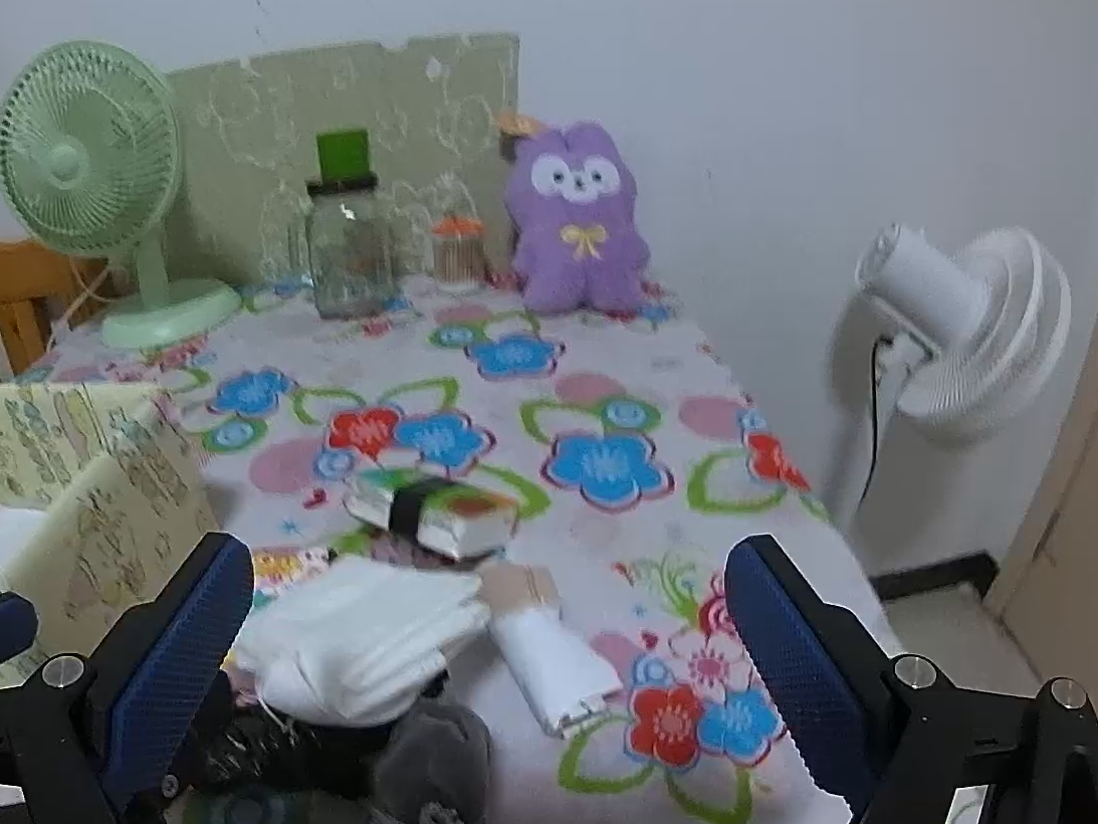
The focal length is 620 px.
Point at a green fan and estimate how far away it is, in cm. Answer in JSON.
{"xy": [88, 132], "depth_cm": 44.4}
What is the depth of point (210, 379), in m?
0.509
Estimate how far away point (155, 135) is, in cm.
47.5
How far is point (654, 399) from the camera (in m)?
0.448
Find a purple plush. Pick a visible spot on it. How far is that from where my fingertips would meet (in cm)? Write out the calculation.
Where the fingertips would meet: pixel (493, 539), depth ≈ 12.9 cm
Purple plush: pixel (569, 195), depth ≈ 59.7 cm
Forward = object depth - fingertip depth = 59.7 - 12.9 = 46.8 cm
Right of the fingertips ≈ 8.0 cm
Down from the fingertips ≈ -20.9 cm
Distance = √(forward² + right² + down²) = √(46.8² + 8.0² + (-20.9)²) = 51.9 cm
